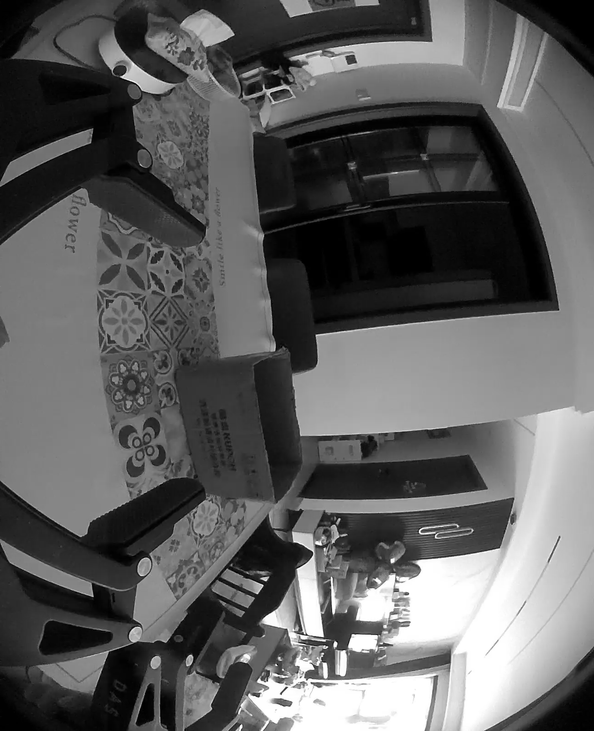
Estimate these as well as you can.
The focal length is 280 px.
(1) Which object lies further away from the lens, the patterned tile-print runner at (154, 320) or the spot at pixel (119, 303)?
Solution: the patterned tile-print runner at (154, 320)
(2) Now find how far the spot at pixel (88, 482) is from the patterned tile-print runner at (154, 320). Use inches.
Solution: approx. 10.3in
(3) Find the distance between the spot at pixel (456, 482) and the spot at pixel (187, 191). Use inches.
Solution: approx. 132.9in
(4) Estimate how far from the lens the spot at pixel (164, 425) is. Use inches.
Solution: approx. 16.0in
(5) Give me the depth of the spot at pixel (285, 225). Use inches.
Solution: approx. 66.9in
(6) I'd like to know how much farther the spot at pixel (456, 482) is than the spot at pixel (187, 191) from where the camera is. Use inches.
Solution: approx. 78.6in
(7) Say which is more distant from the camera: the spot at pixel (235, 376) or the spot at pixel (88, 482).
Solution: the spot at pixel (235, 376)
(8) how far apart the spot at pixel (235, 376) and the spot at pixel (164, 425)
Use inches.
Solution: approx. 5.6in
